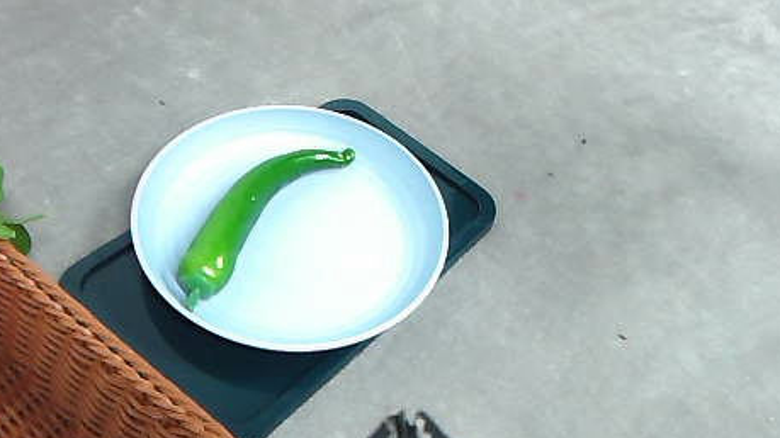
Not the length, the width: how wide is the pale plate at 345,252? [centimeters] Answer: Approx. 20.2cm.
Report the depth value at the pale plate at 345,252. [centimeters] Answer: Approx. 51.5cm.
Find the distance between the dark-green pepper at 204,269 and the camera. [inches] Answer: Approx. 17.9in.
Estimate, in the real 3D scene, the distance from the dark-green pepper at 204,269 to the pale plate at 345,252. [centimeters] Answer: Approx. 9.9cm.
